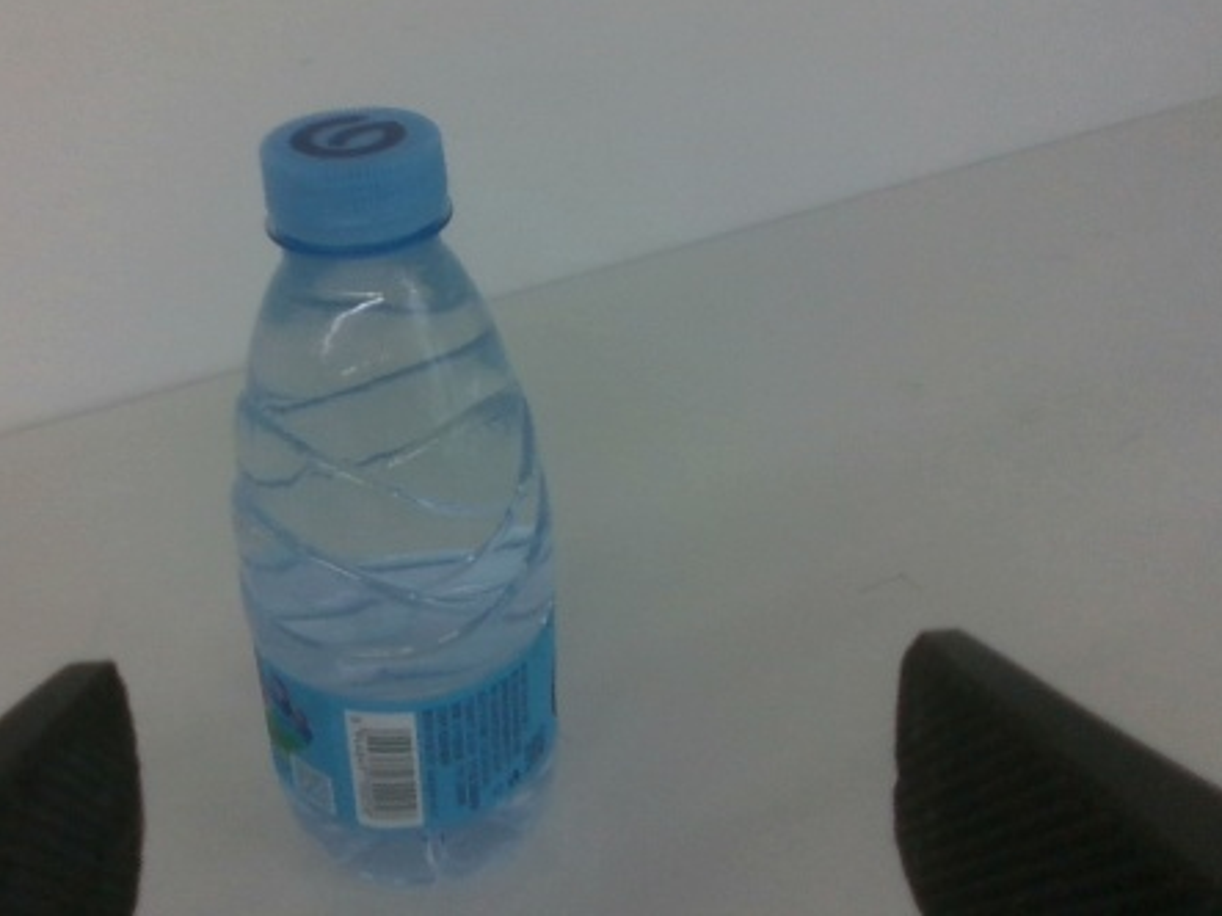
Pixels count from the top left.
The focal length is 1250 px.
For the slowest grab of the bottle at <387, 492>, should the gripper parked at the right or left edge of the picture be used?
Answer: Right
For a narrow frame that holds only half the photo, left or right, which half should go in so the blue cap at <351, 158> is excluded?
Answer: Right
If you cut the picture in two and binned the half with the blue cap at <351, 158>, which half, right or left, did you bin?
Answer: Left
